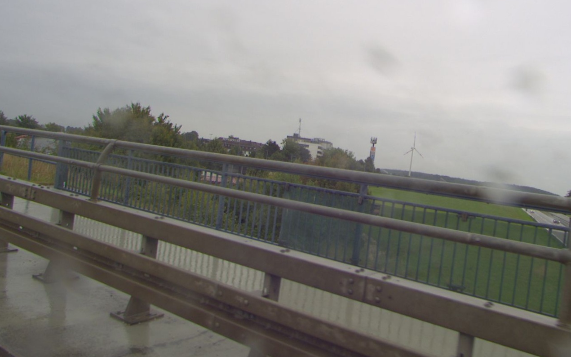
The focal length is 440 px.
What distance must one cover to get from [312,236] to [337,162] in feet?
145

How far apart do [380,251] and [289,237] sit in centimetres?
138

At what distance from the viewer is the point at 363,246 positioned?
545 cm

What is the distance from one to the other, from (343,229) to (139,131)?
4126 centimetres

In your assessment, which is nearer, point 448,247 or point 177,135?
point 448,247

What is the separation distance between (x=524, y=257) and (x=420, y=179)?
100 inches

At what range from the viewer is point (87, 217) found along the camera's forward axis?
167 inches

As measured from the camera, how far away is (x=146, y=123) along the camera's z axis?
160 ft

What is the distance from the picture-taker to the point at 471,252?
15.1 ft

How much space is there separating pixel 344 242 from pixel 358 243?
0.67 ft

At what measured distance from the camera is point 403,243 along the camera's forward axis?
16.9 ft

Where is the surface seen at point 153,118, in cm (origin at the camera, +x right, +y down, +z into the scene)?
(-1549, -687, 5507)

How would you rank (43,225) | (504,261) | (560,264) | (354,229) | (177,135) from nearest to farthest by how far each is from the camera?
(560,264), (504,261), (354,229), (43,225), (177,135)

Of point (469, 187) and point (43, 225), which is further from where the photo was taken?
point (43, 225)

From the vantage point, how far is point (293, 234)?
6.16 metres

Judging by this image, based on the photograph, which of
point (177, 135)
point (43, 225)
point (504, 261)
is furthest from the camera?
point (177, 135)

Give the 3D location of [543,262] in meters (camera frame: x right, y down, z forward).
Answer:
(2.59, 0.82, 4.19)

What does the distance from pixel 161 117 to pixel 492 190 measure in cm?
5629

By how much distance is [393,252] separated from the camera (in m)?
5.25

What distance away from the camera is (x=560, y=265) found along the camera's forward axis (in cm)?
409

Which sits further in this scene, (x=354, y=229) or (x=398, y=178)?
(x=354, y=229)

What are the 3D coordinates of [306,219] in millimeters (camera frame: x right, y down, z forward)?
(294, 534, 5975)

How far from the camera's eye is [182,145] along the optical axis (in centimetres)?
4411
